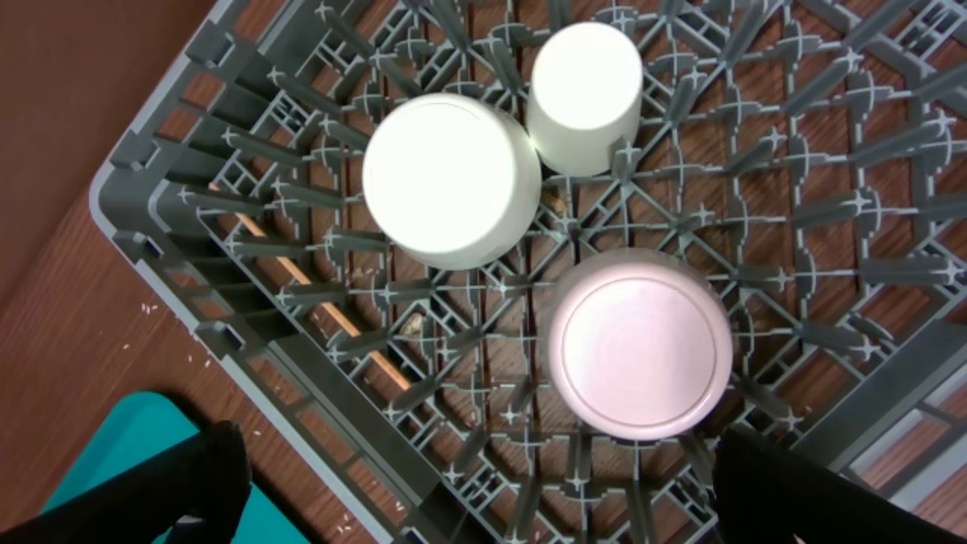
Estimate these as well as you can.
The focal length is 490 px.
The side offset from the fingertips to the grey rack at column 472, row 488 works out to 0.006 meters left.
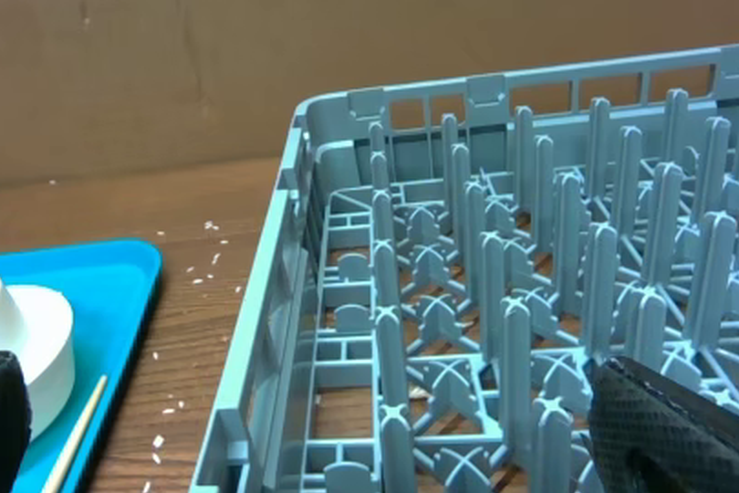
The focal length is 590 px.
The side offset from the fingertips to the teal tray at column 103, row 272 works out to 0.166 meters left.
